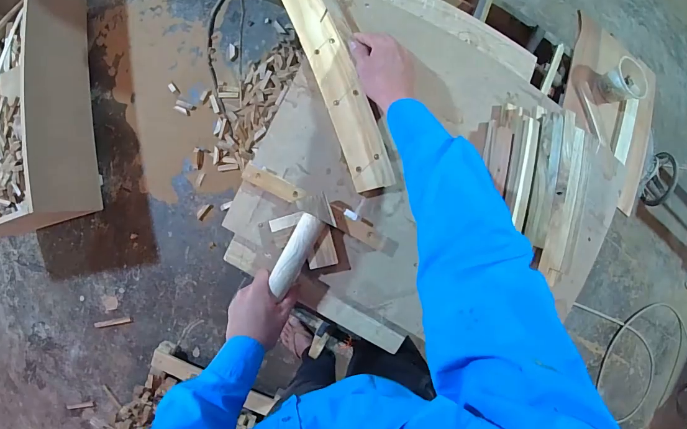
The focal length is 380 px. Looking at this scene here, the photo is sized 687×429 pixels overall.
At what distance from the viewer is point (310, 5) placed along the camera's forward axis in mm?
586

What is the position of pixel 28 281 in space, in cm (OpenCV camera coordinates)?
(-158.0, 29.7, 144.2)

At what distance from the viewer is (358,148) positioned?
58.7 centimetres

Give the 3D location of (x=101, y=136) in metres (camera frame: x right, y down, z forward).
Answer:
(-1.043, -0.392, 1.441)

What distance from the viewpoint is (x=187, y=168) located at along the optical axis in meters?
1.432

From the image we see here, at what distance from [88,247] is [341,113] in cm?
142.9

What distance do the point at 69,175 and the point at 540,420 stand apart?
1.710m

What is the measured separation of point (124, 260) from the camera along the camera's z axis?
4.639ft

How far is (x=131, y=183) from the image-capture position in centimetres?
144.9

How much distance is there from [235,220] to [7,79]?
4.869 feet

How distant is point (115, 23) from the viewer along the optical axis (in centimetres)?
146.0

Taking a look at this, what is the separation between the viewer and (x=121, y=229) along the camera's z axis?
1426mm

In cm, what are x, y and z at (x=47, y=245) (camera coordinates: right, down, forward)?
(-141.3, 10.5, 144.4)

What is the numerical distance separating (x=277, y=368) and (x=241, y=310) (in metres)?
1.003

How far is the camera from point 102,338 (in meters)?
1.432

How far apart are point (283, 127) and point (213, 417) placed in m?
0.443

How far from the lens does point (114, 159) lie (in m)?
1.438

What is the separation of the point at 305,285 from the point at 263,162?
210mm
